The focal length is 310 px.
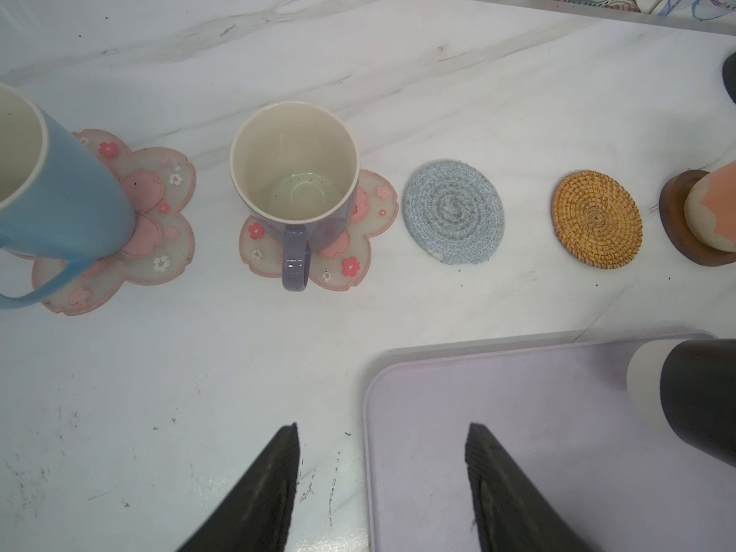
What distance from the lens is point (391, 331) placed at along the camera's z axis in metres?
0.284

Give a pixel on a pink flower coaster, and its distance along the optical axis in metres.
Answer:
(172, 191), 0.290 metres

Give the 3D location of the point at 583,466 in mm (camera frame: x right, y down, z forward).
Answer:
(195, 161, 273)

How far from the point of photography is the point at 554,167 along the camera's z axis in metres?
0.340

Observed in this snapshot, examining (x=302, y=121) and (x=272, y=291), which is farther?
(x=272, y=291)

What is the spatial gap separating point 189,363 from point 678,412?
0.365 metres

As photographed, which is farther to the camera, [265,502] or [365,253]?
[365,253]

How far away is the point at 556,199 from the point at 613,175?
9.1 cm

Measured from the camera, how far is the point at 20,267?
265 millimetres

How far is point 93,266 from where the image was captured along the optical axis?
0.883 ft

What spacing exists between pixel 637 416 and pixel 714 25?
0.585 meters

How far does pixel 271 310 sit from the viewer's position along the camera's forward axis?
277 millimetres

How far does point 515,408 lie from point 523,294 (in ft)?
0.333

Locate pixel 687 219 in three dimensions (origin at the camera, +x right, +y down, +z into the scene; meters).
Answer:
(0.358, -0.060, 0.327)

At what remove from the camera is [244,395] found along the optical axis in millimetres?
261

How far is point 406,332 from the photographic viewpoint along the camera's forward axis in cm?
28.5

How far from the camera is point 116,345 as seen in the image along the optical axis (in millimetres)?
260

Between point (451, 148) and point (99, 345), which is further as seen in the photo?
point (451, 148)
